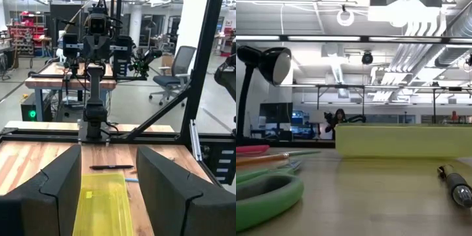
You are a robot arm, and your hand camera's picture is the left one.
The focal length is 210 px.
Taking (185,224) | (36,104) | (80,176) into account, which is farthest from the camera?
(36,104)

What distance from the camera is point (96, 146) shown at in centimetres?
79.8

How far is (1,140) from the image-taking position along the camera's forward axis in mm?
774

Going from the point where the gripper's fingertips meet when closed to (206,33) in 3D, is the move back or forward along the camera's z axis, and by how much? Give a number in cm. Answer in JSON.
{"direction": "forward", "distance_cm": 58.5}

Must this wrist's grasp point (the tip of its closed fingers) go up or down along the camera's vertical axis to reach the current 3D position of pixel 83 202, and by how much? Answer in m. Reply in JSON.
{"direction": "down", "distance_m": 0.199}

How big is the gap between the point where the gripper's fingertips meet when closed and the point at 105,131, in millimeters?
729

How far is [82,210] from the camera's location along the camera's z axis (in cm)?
51.8

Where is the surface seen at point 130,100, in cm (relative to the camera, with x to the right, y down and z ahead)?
(18.6, -29.5, 353.9)

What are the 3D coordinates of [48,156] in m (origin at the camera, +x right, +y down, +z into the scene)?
(-0.239, 0.135, 0.710)

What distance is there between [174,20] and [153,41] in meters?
0.569

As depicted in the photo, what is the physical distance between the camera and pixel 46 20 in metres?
4.401

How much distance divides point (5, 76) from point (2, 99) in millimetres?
1586

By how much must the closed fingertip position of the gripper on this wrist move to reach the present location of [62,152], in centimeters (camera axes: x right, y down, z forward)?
(-19.8, 10.3, 63.2)

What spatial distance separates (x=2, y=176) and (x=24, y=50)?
468.5 centimetres

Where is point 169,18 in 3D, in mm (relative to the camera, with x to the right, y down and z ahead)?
(1030, -2020, 4468)

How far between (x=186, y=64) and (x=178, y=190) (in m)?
3.632

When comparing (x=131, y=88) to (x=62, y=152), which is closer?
(x=62, y=152)

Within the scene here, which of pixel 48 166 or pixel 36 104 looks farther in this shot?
pixel 36 104

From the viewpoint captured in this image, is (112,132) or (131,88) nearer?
(112,132)

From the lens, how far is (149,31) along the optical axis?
4.438 metres

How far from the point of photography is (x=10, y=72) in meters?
4.820

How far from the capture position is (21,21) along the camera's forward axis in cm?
441.0

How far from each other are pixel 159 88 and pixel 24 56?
3.101m

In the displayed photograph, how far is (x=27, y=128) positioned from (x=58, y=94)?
1519 millimetres

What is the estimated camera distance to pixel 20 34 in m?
4.446

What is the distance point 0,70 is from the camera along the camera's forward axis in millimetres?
4370

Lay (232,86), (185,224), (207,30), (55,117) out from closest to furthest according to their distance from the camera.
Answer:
(185,224) → (207,30) → (232,86) → (55,117)
